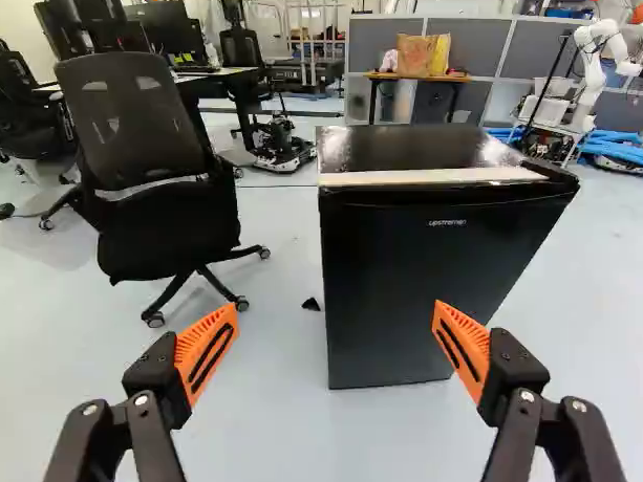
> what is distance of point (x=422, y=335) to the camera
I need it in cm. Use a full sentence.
The distance between the lens and point (x=422, y=335) is 68.9 cm.
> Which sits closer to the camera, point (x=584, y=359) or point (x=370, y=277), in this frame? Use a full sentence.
Between point (x=370, y=277) and point (x=584, y=359), the nearer to the camera turns out to be point (x=370, y=277).
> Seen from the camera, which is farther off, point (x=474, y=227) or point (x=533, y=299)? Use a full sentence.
Of the pair point (x=474, y=227) and point (x=533, y=299), the one farther out is point (x=533, y=299).
